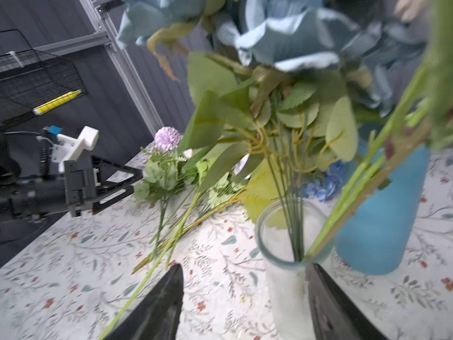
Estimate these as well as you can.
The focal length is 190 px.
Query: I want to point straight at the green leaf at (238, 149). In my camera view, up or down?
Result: To aim directly at the green leaf at (238, 149), the end effector must shift, in its own camera frame, up.
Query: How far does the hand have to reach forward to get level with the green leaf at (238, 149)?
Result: The along-axis distance from the fingertips to the green leaf at (238, 149) works out to 0.079 metres.
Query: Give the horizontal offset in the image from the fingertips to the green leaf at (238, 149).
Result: The left-right offset of the green leaf at (238, 149) with respect to the end effector is 0.005 metres to the left.
